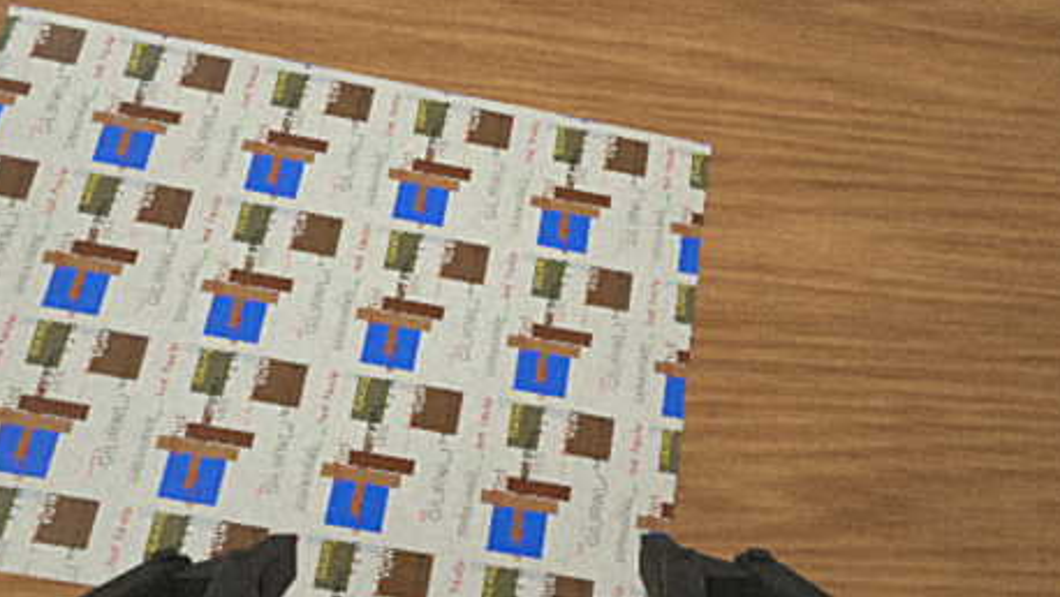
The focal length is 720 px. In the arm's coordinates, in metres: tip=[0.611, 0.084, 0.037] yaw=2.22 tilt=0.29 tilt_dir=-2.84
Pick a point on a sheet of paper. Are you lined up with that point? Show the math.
Sheet of paper: pixel (285, 329)
Spot straight below the gripper: (457, 520)
Offset right in the image: about -0.067 m
Offset up in the image: about 0.070 m
Image right, in the arm's axes = (cos(yaw), sin(yaw)) = (cos(2.22), sin(2.22)) = (-0.605, 0.797)
Image up, in the arm's axes = (-sin(yaw), cos(yaw)) = (-0.797, -0.605)
Move = offset right * image right + offset up * image up = -0.067 * (-0.605, 0.797) + 0.070 * (-0.797, -0.605) = (-0.015, -0.096) m
Goal = tip + move = (0.611, 0.084) + (-0.015, -0.096) = (0.596, -0.012) m
Distance to move = sqrt((-0.015)^2 + (-0.096)^2) = 0.097 m
Lined up (within 0.02 m)? 0.097 >= 0.02, so no
